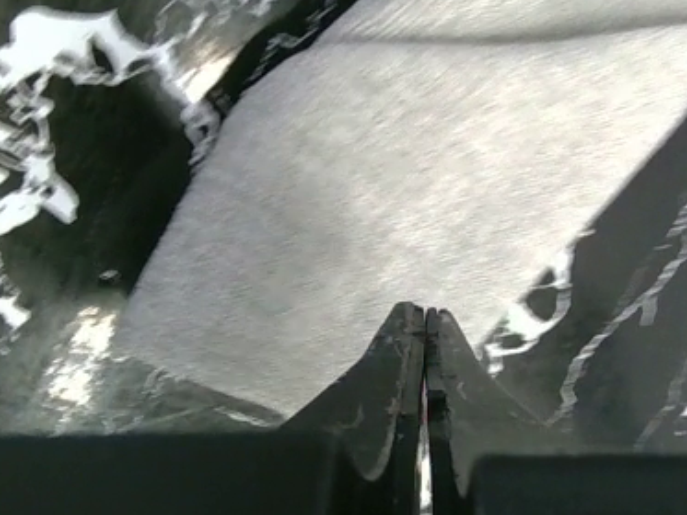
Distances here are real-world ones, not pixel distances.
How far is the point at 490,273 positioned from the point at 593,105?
49 mm

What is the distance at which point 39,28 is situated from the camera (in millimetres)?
144

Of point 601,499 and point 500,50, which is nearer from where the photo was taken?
point 601,499

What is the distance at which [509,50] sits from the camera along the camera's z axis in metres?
0.156

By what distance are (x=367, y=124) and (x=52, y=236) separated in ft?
0.230

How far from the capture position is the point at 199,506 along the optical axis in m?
0.034

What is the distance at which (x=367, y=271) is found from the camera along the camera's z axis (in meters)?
0.167

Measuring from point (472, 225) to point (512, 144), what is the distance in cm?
2.2

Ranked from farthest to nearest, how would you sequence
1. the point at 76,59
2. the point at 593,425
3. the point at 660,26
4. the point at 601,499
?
the point at 593,425, the point at 660,26, the point at 76,59, the point at 601,499

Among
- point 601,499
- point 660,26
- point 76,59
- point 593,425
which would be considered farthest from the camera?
point 593,425

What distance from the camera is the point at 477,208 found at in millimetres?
170

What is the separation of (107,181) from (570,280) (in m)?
0.136

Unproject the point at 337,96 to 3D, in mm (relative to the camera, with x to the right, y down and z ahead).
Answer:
(-1, -34, 152)

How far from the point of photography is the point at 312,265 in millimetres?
163

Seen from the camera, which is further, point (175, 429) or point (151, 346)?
point (175, 429)

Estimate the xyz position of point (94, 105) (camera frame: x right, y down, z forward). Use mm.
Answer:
(-50, -31, 152)

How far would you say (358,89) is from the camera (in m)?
0.152

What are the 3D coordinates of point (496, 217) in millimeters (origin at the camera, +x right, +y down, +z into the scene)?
(38, -10, 173)

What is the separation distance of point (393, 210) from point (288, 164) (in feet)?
0.086

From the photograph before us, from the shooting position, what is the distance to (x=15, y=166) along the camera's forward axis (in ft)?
0.496

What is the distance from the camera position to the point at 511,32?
0.508 ft

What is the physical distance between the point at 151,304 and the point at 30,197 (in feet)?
0.106
